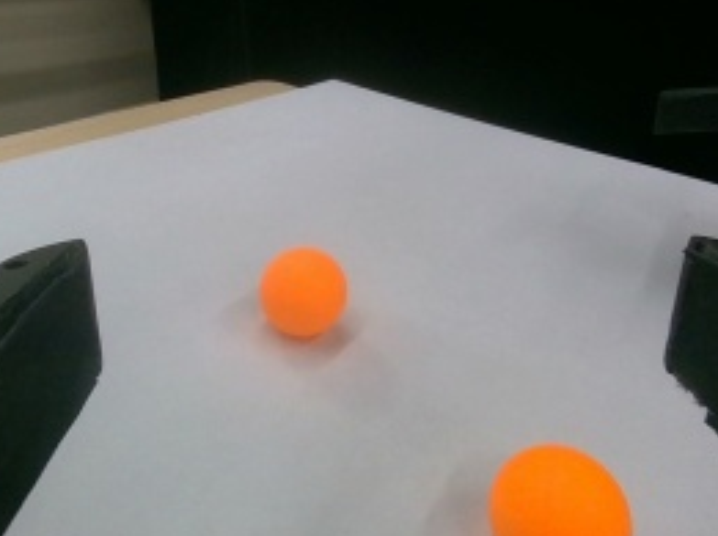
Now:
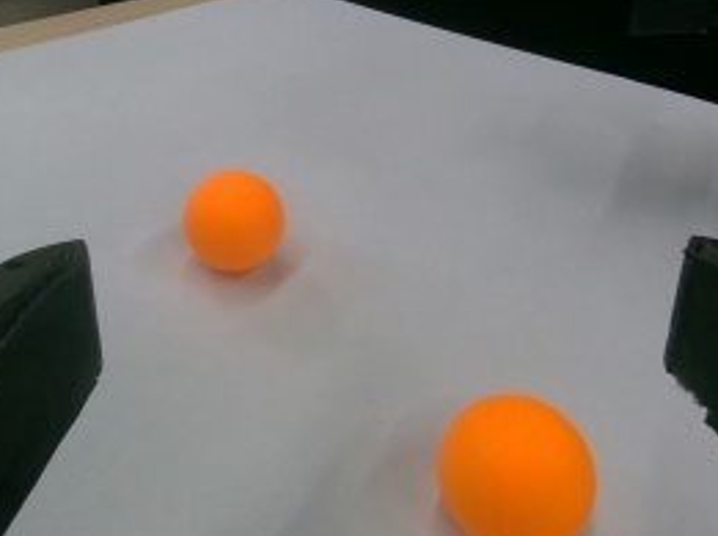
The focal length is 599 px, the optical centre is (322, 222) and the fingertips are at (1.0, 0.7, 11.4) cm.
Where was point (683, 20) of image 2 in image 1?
[703, 121]
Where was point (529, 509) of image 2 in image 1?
out of view
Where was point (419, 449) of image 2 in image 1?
[472, 495]
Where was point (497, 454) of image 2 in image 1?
[542, 495]
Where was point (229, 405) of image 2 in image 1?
[298, 453]
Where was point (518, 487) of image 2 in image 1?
[562, 525]
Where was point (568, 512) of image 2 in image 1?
out of view
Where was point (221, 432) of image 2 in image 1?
[291, 477]
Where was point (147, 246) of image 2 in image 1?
[222, 313]
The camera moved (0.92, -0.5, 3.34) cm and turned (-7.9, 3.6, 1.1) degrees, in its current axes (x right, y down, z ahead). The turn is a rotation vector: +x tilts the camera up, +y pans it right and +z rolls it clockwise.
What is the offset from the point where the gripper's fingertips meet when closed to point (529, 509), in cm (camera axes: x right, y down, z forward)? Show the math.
Match in image 1: out of view, so can't triangulate
Estimated depth ≈ 14.2 cm
Right of the camera = (x − centre x) × depth ÷ focal length = (529 − 322) × 14.2 ÷ 599 = 4.9 cm
Down from the camera = (y − centre y) × depth ÷ focal length = (509 − 222) × 14.2 ÷ 599 = 6.8 cm
From the fingertips = (right, down, depth) − fingertips = (4.9, 6.8, 14.2) − (1.0, 0.7, 11.4) = (3.9, 6.1, 2.8) cm
Is that point where the fingertips would close? no
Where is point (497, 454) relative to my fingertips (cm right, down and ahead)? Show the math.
Match in image 1: (542, 495)
Lens distortion: small
Without the rotation = (542, 495) rotated by (7.9, -3.6, -1.1) degrees = (495, 393)
Parallax in y = 393 − 454 = -61 px
Pixels from centre = 393 − 222 = 171 px
Depth = (focal length × move down − pixels from centre × move ahead) ÷ parallax = (599 × (-0.5) − 171 × 3.34) ÷ (-61) = (-299.5 − 571.14) ÷ (-61) = -870.64 ÷ (-61) = 14.3 cm
Right of the camera = (x − centre x) × depth ÷ focal length = (497 − 322) × 14.3 ÷ 599 = 4.2 cm
Down from the camera = (y − centre y) × depth ÷ focal length = (454 − 222) × 14.3 ÷ 599 = 5.5 cm
From the fingertips = (right, down, depth) − fingertips = (4.2, 5.5, 14.3) − (1.0, 0.7, 11.4) = (3.2, 4.8, 2.9) cm
Is that point where the fingertips would close? no
